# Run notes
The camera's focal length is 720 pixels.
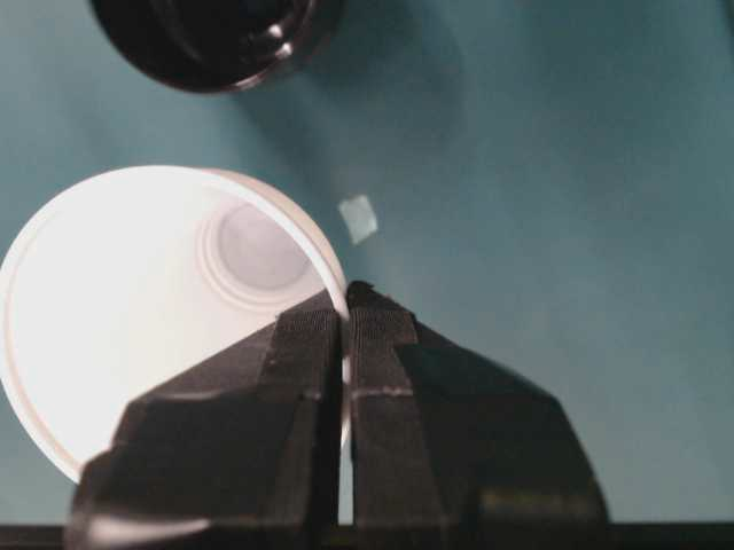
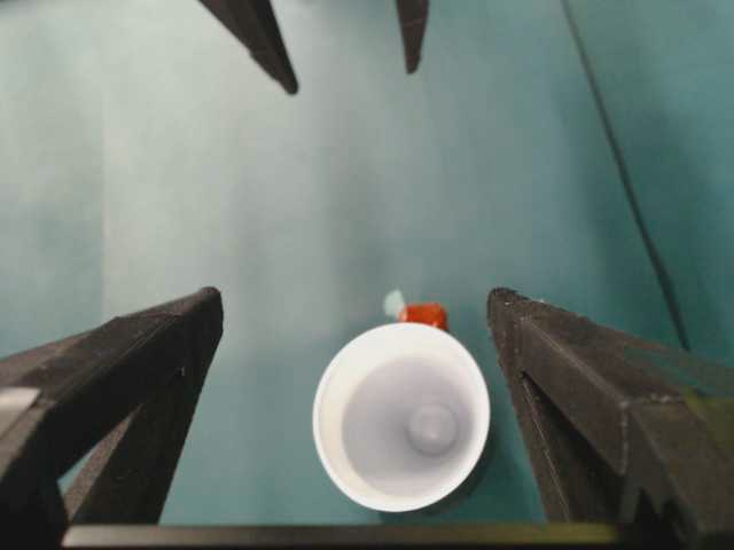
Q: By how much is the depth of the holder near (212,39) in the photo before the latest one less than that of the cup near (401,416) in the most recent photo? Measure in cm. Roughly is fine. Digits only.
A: 12
